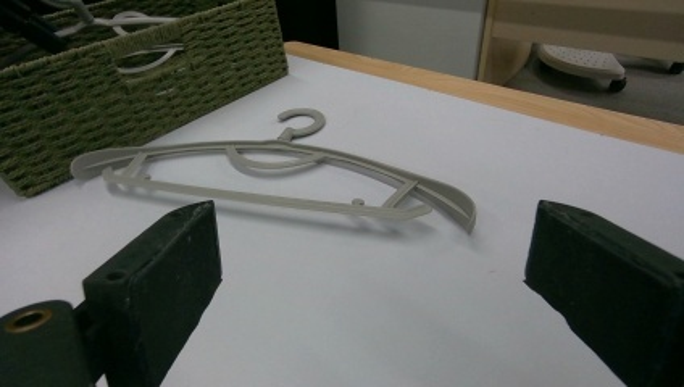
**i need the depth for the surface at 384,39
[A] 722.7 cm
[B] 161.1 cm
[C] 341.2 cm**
B

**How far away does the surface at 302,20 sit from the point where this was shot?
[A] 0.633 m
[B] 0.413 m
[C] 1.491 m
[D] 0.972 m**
C

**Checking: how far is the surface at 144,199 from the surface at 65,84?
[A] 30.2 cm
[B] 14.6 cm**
B

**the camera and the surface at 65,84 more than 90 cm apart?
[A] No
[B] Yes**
A

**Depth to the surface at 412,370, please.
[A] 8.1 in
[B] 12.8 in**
A

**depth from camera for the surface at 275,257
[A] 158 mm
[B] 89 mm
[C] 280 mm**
C

